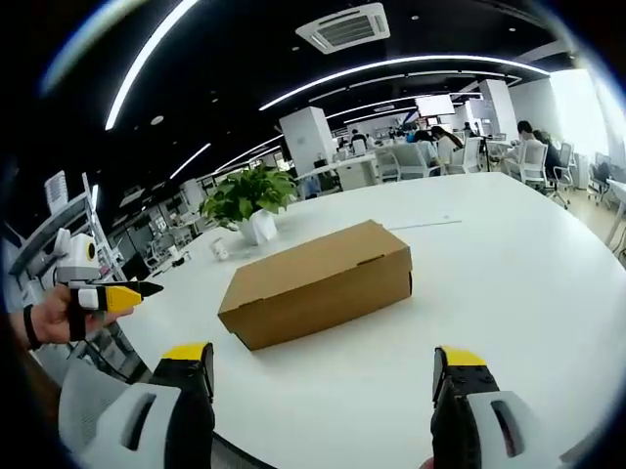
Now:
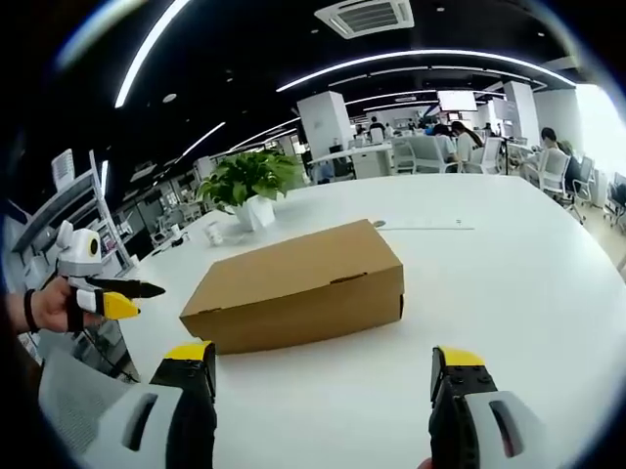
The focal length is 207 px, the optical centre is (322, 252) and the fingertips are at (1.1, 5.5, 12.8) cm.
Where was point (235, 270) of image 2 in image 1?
[261, 270]
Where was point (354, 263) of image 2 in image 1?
[370, 250]
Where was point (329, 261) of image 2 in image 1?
[347, 253]
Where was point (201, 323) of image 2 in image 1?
[239, 317]
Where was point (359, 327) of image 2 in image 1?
[377, 306]
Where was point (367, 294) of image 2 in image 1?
[383, 274]
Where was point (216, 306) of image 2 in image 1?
[257, 298]
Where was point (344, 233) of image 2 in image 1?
[354, 232]
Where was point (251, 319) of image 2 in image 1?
[289, 306]
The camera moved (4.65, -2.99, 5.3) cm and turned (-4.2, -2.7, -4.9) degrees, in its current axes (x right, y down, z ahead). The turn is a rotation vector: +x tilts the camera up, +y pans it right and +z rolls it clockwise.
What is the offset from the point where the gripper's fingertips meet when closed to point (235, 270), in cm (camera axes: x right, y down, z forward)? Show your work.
In image 1: (261, 270)
Lens distortion: too large to triangulate
Estimated depth ≈ 30.3 cm
Right of the camera ≈ -13.7 cm
Down from the camera ≈ 2.8 cm
From the fingertips = (right, down, depth) − fingertips = (-13.7, 2.8, 30.3) − (1.1, 5.5, 12.8) = (-14.8, -2.7, 17.5) cm
Between the fingers? no
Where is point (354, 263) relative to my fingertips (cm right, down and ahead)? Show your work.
In image 1: (370, 250)
Lens distortion: small
Without the rotation = (370, 250) rotated by (4.2, 2.7, 4.9) degrees = (381, 239)
Parallax in x = 381 − 354 = 27 px
Pixels from centre = 381 − 322 = 59 px
Depth = (focal length × move right − pixels from centre × move ahead) / parallax = (207 × 4.65 − 59 × 5.3) / 27 = (962.55 − 312.7) / 27 = 649.85 / 27 = 24.1 cm
Right of the camera = (x − centre x) × depth / focal length = (354 − 322) × 24.1 / 207 = 3.7 cm
Down from the camera = (y − centre y) × depth / focal length = (263 − 252) × 24.1 / 207 = 1.3 cm
From the fingertips = (right, down, depth) − fingertips = (3.7, 1.3, 24.1) − (1.1, 5.5, 12.8) = (2.6, -4.2, 11.3) cm
Between the fingers? no
